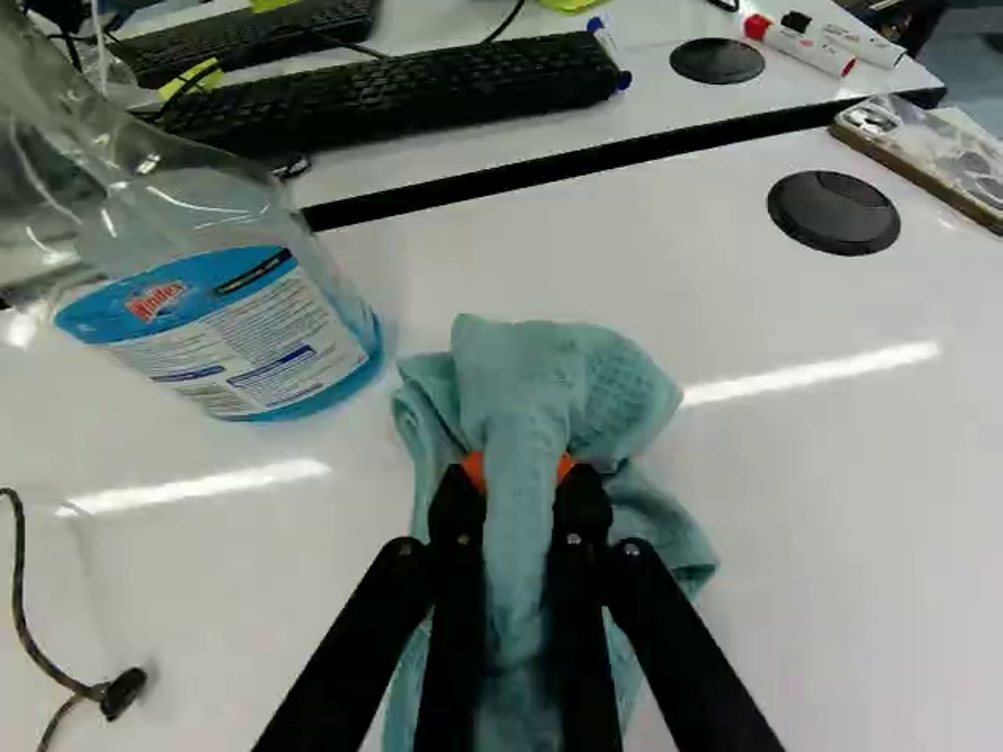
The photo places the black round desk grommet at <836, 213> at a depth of 26.9 cm.
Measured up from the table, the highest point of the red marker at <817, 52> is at 2.4 cm.
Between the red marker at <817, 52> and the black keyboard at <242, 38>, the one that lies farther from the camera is the black keyboard.
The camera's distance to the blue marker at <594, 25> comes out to 38.9 cm.
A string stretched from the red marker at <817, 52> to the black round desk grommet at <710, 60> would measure 9.6 cm.
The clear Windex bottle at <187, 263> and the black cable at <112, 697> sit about 19.9 cm from each other.
